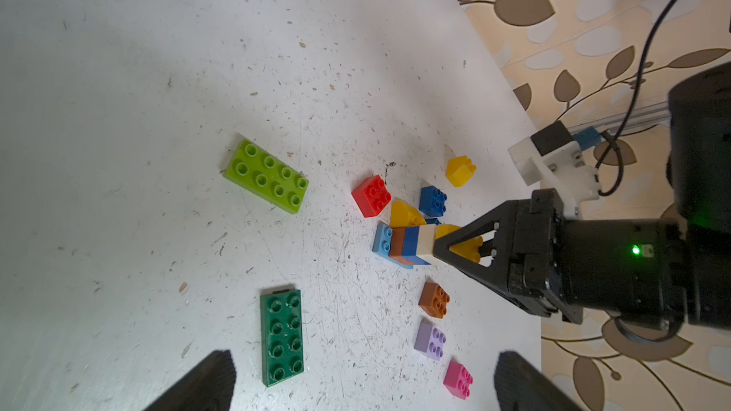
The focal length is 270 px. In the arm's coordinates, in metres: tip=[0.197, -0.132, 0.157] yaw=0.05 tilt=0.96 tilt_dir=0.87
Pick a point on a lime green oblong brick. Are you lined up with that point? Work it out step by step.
Lime green oblong brick: pixel (256, 170)
Spot straight below the gripper: (225, 312)
Offset right in the picture ~ 0.010 m
Offset up in the picture ~ 0.101 m
Picture right, in the arm's axes = (cos(yaw), sin(yaw)) = (cos(0.05), sin(0.05)) = (0.999, 0.050)
Picture up, in the arm's axes = (-sin(yaw), cos(yaw)) = (-0.050, 0.999)
Move = offset right * picture right + offset up * picture up = 0.010 * (0.999, 0.050) + 0.101 * (-0.050, 0.999) = (0.005, 0.101) m
Goal = tip + move = (0.197, -0.132) + (0.005, 0.101) = (0.202, -0.031) m
Distance to move = sqrt(0.005**2 + 0.101**2) = 0.101 m
Lined up (within 0.02 m)? 0.101 >= 0.02, so no
